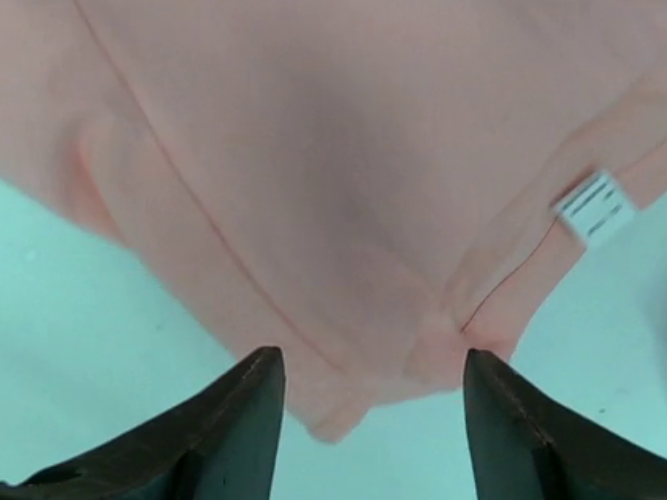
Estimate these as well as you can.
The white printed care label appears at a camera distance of 27.3 centimetres.
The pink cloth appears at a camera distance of 21.4 centimetres.
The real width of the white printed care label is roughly 2.7 centimetres.
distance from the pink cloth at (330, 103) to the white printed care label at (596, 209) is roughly 13.1 centimetres
